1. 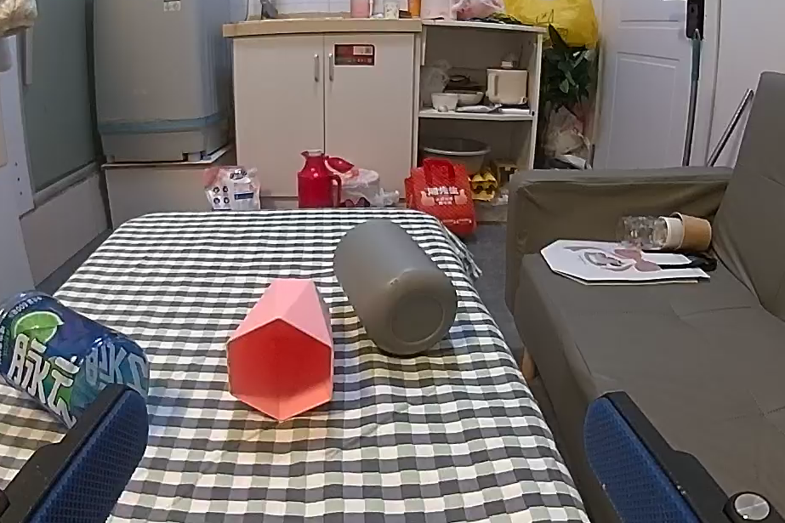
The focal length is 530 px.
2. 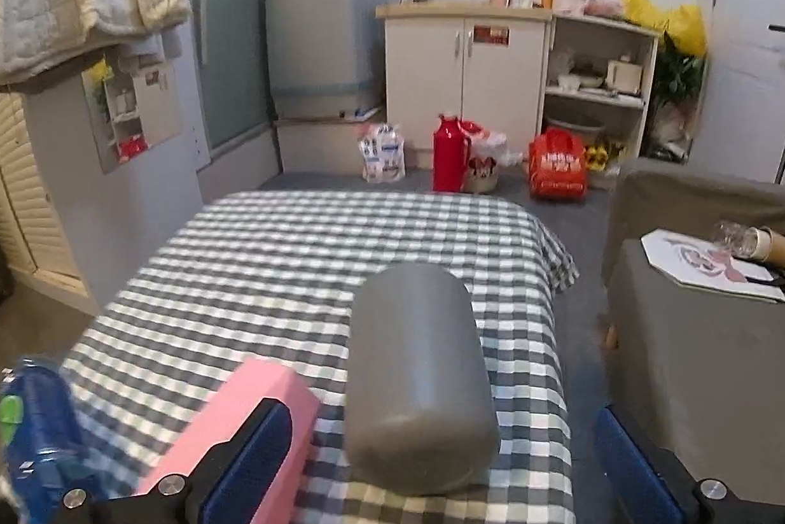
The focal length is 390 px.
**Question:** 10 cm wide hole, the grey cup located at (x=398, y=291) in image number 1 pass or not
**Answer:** Yes.

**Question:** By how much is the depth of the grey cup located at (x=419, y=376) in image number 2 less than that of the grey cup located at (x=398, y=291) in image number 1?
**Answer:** 19.1 cm.

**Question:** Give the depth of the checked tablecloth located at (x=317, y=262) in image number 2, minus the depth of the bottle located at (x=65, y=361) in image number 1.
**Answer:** 8.5 cm.

